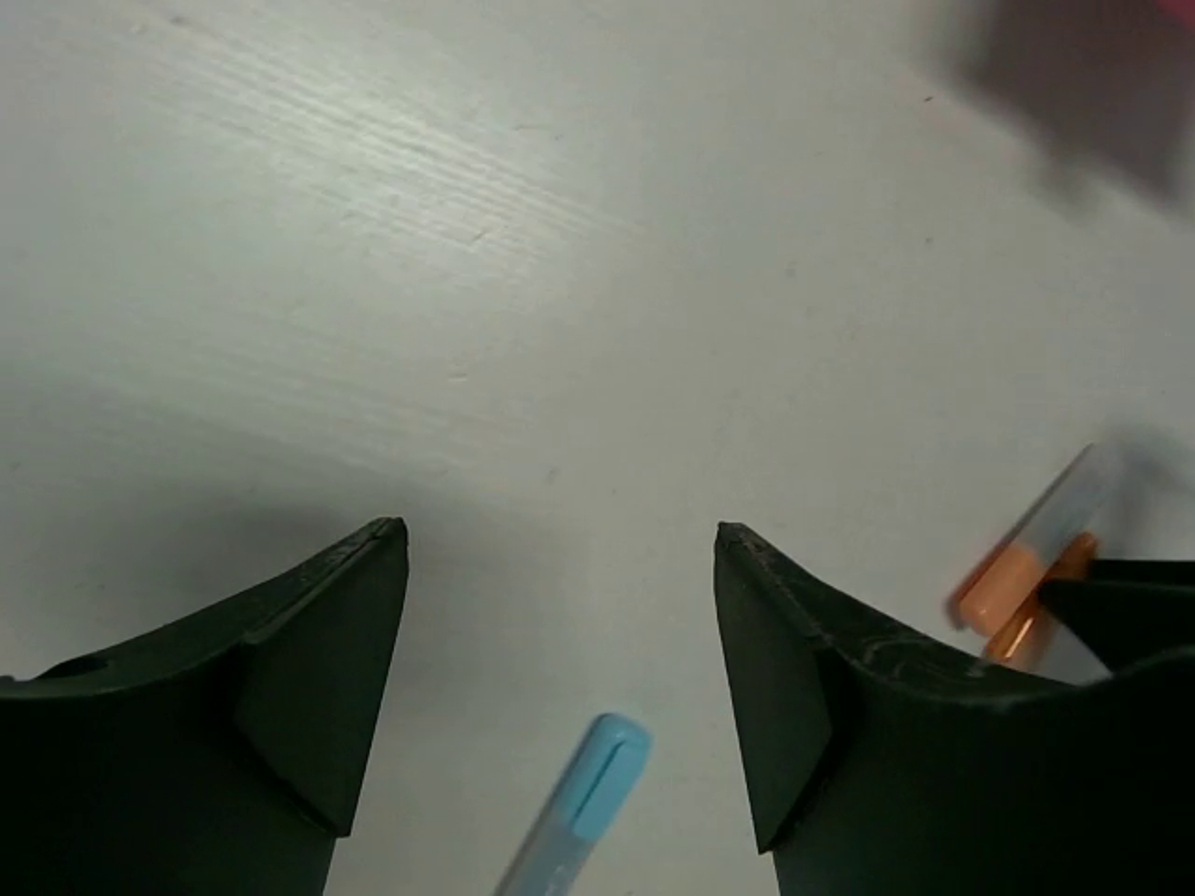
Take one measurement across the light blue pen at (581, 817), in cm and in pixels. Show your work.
True span ~ 2.4 cm
Edges: (549, 799), (604, 831)
Span in pixels = sqrt((604 - 549)**2 + (831 - 799)**2) = 64 px
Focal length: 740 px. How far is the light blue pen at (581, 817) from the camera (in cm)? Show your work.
Distance = focal length * true span / span in pixels = 740 * 2.4 / 64 = 27.8 cm
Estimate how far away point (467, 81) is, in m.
0.23
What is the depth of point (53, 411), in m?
0.20
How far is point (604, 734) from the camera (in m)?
0.28
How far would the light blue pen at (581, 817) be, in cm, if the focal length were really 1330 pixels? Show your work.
Distance = focal length * true span / span in pixels = 1330 * 2.4 / 64 = 49.9 cm
